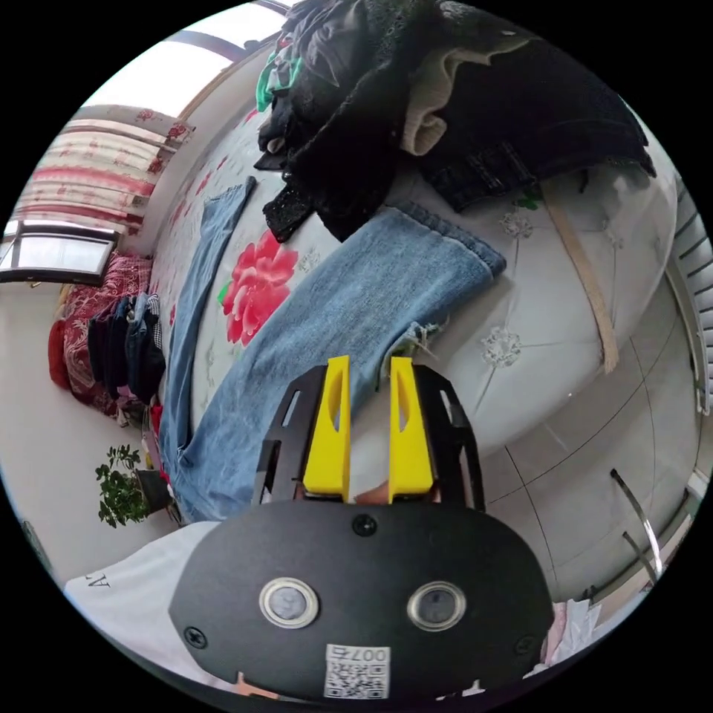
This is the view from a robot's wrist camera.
* **depth of the bed seen at (535, 312):** 13.3 cm
* **depth at the spot at pixel (304, 448):** 7.0 cm
* **distance camera to the spot at pixel (458, 218):** 16.0 cm
* **depth to the spot at pixel (339, 330):** 18.9 cm
* **camera range to the spot at pixel (442, 290):** 14.9 cm
